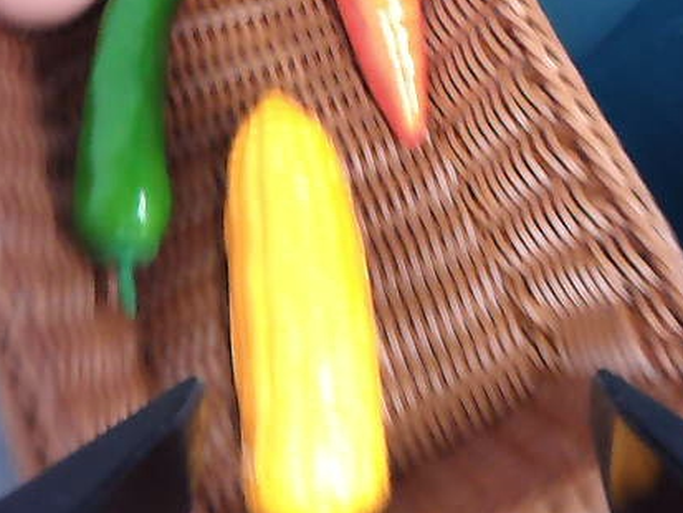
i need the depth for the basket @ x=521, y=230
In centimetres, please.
Around 26.9 cm.
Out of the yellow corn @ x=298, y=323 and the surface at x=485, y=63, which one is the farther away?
That's the surface at x=485, y=63.
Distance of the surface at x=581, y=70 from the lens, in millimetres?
The camera is 307 mm from the surface at x=581, y=70.
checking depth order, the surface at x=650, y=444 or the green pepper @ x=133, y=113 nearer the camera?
the surface at x=650, y=444
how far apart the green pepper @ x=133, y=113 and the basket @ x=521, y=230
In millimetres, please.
That's roughly 141 mm.
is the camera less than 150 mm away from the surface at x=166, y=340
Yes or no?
no
